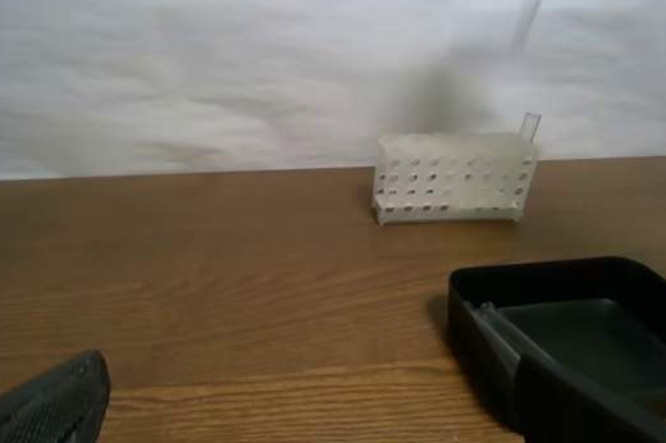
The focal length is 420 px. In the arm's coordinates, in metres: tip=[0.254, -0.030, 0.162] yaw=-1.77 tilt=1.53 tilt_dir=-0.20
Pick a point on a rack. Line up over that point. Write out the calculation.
Rack: at (452, 178)
Where the gripper would land: below the image
Offset right in the image ≈ 0.144 m
Offset up in the image ≈ 0.384 m
Image right, in the arm's axes = (cos(yaw), sin(yaw)) = (cos(-1.77), sin(-1.77)) = (-0.198, -0.980)
Image up, in the arm's axes = (-sin(yaw), cos(yaw)) = (0.980, -0.198)
Move = offset right × image right + offset up × image up = 0.144 × (-0.198, -0.980) + 0.384 × (0.980, -0.198) = (0.348, -0.217) m
Target = tip + move = (0.254, -0.030) + (0.348, -0.217) = (0.602, -0.247) m
Length of the move = √(0.348² + (-0.217)²) = 0.410 m
Lined up to begin with (within 0.02 m)? 0.410 ≥ 0.02, so no
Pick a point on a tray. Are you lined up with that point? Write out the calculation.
Tray: at (592, 332)
Where the gripper would land: below the image
Offset right in the image ≈ 0.230 m
Offset up in the image ≈ 0.207 m
Image right, in the arm's axes = (cos(yaw), sin(yaw)) = (cos(-1.77), sin(-1.77)) = (-0.198, -0.980)
Image up, in the arm's axes = (-sin(yaw), cos(yaw)) = (0.980, -0.198)
Move = offset right × image right + offset up × image up = 0.230 × (-0.198, -0.980) + 0.207 × (0.980, -0.198) = (0.157, -0.266) m
Target = tip + move = (0.254, -0.030) + (0.157, -0.266) = (0.411, -0.296) m
Length of the move = √(0.157² + (-0.266)²) = 0.309 m
Lined up (within 0.02 m)? 0.309 ≥ 0.02, so no
